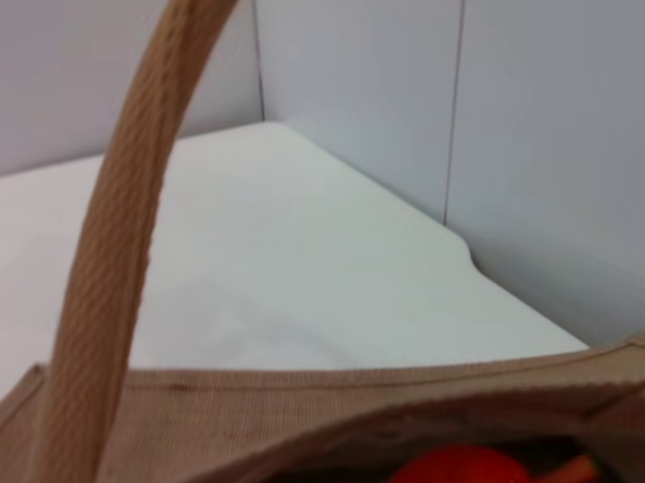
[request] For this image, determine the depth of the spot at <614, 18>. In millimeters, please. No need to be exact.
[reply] 375 millimetres.
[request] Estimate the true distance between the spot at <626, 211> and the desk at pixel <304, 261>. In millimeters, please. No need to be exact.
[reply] 252 millimetres.
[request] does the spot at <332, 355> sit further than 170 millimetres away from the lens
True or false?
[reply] True.
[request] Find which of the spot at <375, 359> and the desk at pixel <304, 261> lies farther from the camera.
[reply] The desk at pixel <304, 261>.
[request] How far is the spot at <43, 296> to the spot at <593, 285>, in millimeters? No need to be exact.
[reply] 431 millimetres.
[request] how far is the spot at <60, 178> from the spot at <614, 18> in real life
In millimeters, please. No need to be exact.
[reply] 584 millimetres.
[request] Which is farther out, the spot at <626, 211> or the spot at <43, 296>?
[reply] The spot at <43, 296>.
